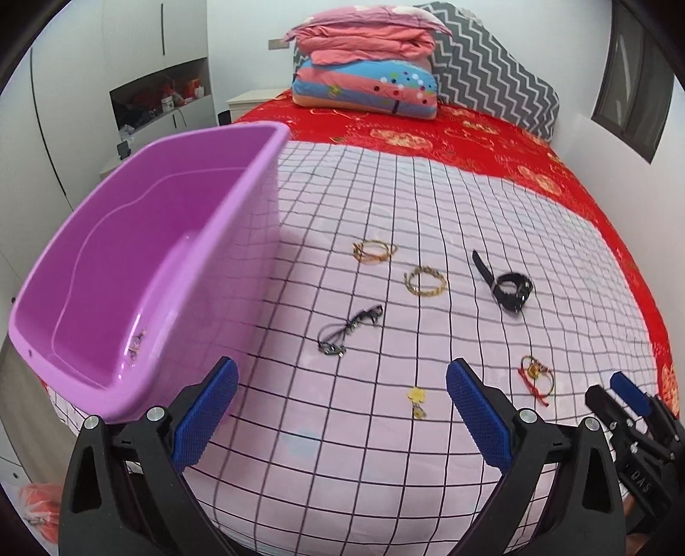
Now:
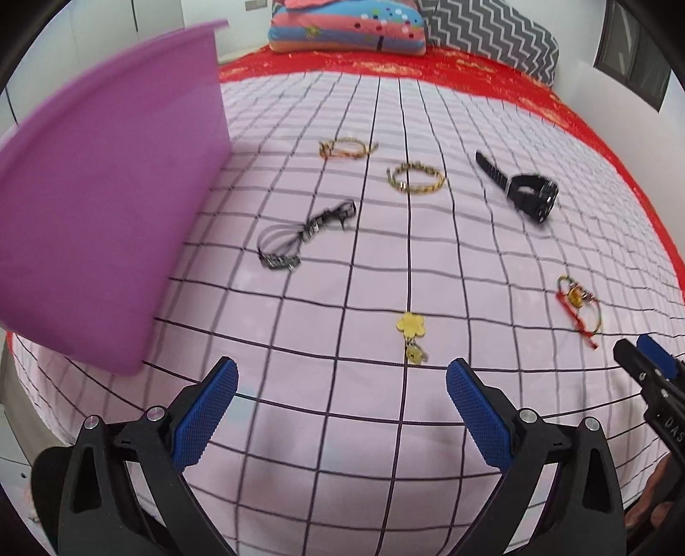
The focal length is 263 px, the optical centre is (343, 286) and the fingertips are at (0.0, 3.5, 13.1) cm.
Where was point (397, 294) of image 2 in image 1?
[408, 375]
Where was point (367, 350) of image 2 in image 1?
[390, 410]
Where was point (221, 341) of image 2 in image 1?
[294, 403]
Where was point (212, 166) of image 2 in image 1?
[269, 255]
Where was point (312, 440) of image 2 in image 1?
[357, 463]
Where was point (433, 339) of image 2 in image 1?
[430, 404]
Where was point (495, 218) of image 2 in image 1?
[480, 314]
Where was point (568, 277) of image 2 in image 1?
[531, 356]
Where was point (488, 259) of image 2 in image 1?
[471, 347]
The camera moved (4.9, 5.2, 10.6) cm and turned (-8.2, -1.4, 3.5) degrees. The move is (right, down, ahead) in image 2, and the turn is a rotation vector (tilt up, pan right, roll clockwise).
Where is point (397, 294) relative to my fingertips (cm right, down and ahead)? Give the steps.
Match in image 1: (408, 375)
Lens distortion: too large to triangulate
Estimated depth ≈ 19.7 cm
Right of the camera = (x - centre x) * depth / focal length = (397 - 343) * 19.7 / 263 = 4.0 cm
Down from the camera = (y - centre y) * depth / focal length = (294 - 286) * 19.7 / 263 = 0.6 cm
Offset = (right, down, depth) - fingertips = (4.0, 0.6, 19.7) - (0.0, 3.5, 13.1) = (4.0, -2.9, 6.6) cm
Between the fingers? no
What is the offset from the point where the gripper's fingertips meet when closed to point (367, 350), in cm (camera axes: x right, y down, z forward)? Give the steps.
Match in image 1: (390, 410)
Lens distortion: too large to triangulate
Estimated depth ≈ 17.5 cm
Right of the camera ≈ 1.7 cm
Down from the camera ≈ 4.4 cm
Offset = (right, down, depth) - fingertips = (1.7, 4.4, 17.5) - (0.0, 3.5, 13.1) = (1.7, 0.9, 4.4) cm
Between the fingers? no
